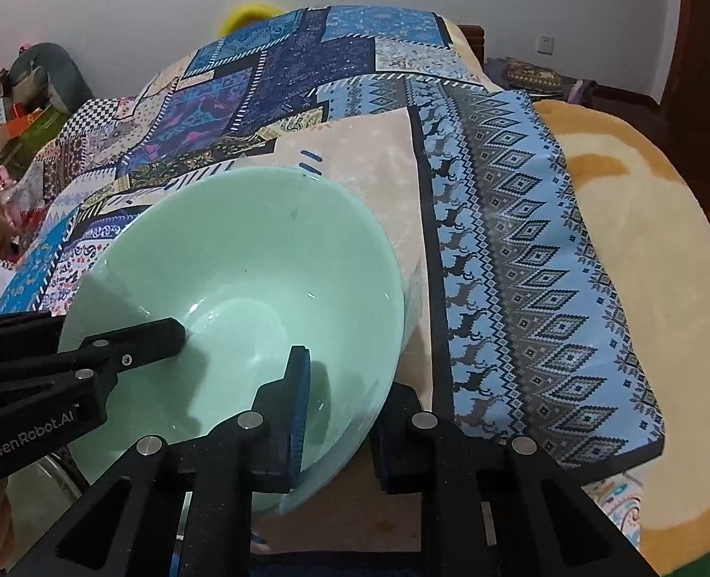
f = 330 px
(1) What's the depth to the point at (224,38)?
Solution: 50.0cm
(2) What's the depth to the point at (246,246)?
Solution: 15.3cm
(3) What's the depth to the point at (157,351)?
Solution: 13.1cm
